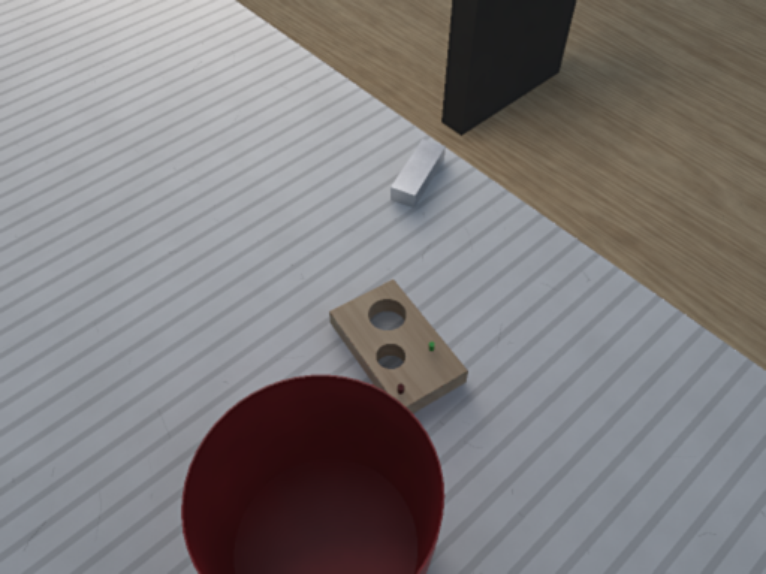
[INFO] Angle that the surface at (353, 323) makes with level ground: 0 degrees
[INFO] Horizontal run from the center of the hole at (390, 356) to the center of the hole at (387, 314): 37 mm
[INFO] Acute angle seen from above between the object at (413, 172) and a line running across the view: 65 degrees
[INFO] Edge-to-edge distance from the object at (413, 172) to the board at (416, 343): 94 mm
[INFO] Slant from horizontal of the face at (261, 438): 85 degrees
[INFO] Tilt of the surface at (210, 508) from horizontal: 86 degrees
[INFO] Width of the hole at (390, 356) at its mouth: 22 mm
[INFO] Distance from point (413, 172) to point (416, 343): 180 mm
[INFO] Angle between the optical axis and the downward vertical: 37 degrees
